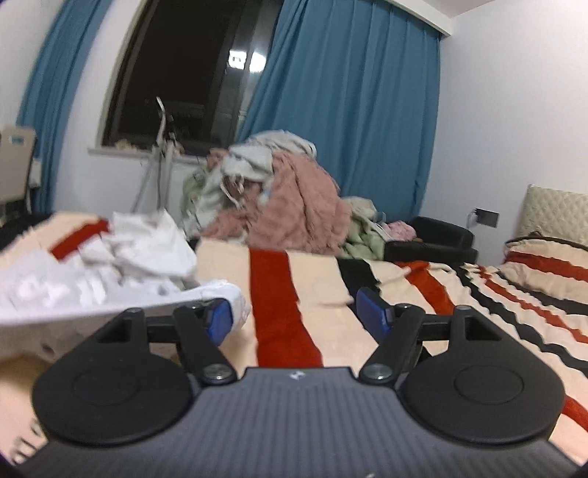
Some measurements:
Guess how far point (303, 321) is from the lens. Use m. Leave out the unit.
0.40
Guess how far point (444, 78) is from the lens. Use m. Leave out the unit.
1.77
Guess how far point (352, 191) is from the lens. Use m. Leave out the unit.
1.85
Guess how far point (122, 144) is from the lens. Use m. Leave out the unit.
1.49
